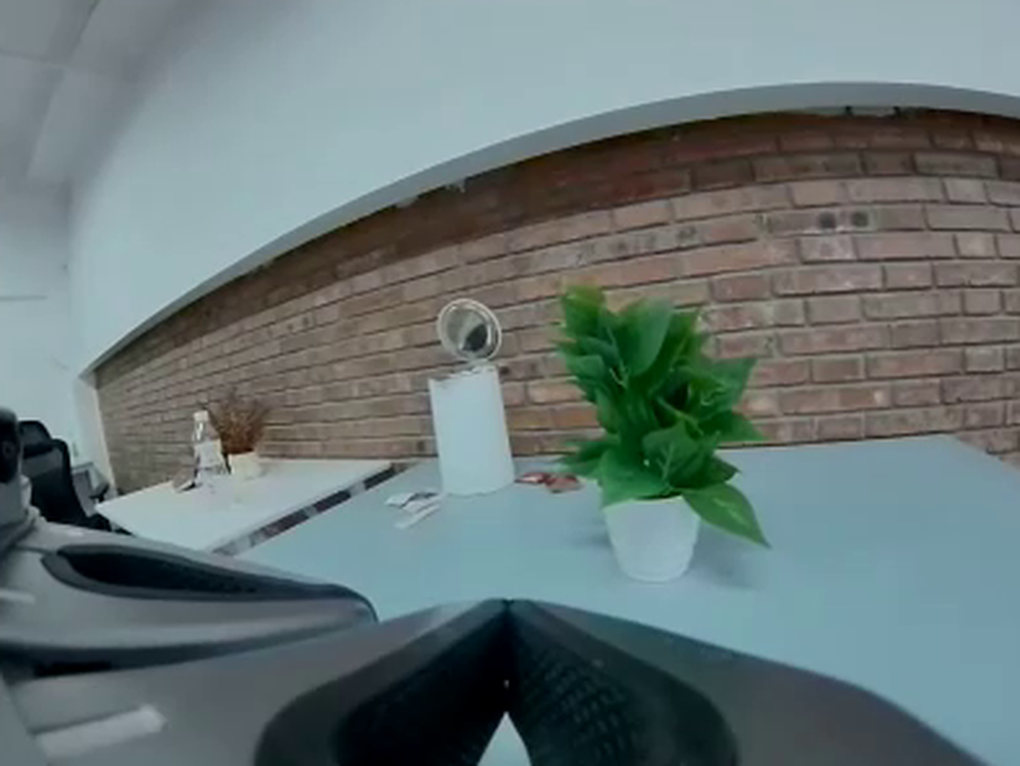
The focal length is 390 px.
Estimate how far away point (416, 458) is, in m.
1.016
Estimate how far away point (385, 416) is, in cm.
103.3
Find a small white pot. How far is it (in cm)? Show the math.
Location: (650, 533)
Edge pixels: (613, 544), (696, 536)
Size in the image = sqrt((696 - 613)^2 + (544 - 536)^2) = 83 px
Physical size ≈ 7.8 cm
Distance from the camera = focal length * physical size / size in the image = 390 * 7.8 / 83 = 36.7 cm
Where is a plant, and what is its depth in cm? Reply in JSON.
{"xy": [240, 419], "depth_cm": 96.1}
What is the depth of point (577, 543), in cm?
45.3
